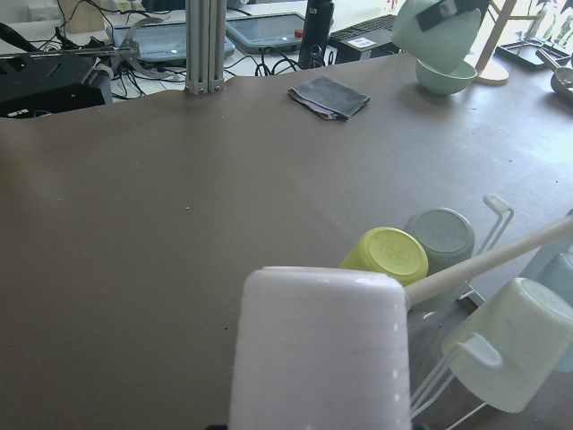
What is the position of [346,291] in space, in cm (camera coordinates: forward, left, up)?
(12.6, -1.8, -2.2)

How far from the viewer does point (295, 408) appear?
117 mm

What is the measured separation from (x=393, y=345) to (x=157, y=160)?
0.560 meters

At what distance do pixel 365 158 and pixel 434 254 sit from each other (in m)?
0.386

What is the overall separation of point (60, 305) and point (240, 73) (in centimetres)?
81.1

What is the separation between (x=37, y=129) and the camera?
638mm

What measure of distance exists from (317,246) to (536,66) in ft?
3.197

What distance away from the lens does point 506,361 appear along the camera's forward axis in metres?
0.296

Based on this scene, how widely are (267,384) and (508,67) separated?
1253mm

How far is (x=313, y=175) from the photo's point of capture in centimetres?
65.1

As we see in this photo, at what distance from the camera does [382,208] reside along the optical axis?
2.008 ft

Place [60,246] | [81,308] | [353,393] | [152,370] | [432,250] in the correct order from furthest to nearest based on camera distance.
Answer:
[60,246]
[81,308]
[152,370]
[432,250]
[353,393]

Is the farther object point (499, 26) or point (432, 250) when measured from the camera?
point (499, 26)

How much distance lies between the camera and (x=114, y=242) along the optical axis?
19.60 inches

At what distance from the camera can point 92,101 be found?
0.747 meters

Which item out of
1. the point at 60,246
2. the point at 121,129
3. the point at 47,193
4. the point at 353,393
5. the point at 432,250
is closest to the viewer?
the point at 353,393

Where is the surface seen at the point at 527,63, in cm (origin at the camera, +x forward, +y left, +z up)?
(112.6, -65.4, 41.9)

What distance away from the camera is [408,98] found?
35.23 inches

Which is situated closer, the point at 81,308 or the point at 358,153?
the point at 81,308

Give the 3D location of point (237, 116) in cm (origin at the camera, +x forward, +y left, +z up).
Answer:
(74.7, 8.8, 18.2)

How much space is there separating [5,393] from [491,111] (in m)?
0.960

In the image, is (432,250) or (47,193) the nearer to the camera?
(432,250)

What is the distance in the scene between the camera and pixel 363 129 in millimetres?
773
